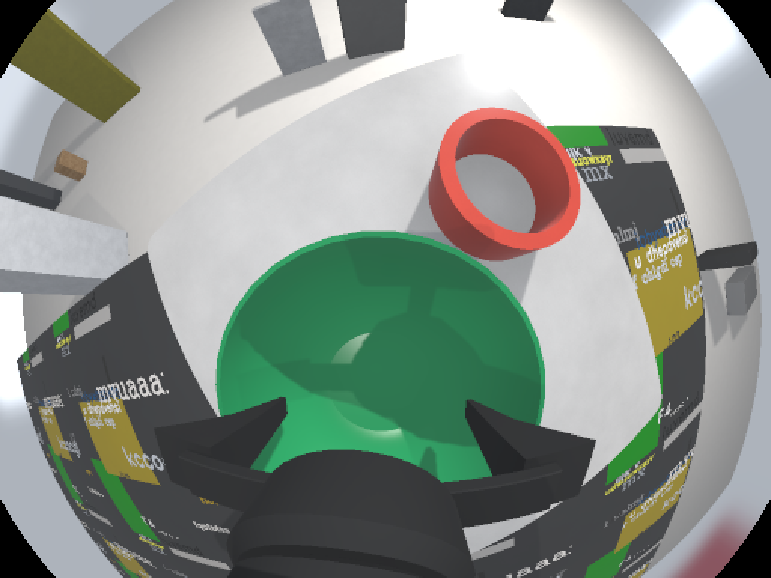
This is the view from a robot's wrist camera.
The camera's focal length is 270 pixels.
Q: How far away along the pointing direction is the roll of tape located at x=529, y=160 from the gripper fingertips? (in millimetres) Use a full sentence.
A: The axial distance from the jaws to the roll of tape located at x=529, y=160 is 19 mm.
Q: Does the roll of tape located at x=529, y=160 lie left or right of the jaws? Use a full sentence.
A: To grasp the roll of tape located at x=529, y=160, the jaws have to slide right.
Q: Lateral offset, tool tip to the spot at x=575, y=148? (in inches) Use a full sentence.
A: I need to move sideways to line up with the spot at x=575, y=148, and the move is 7.1 in to the right.
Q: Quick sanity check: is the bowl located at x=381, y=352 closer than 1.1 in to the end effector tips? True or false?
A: false
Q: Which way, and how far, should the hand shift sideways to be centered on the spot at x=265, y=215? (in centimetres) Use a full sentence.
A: Compared with the fingertips, the spot at x=265, y=215 sits off to the side by 8.4 cm to the left.
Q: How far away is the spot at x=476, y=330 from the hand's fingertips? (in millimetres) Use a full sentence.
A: The distance separating the spot at x=476, y=330 from the fingertips is 76 mm.
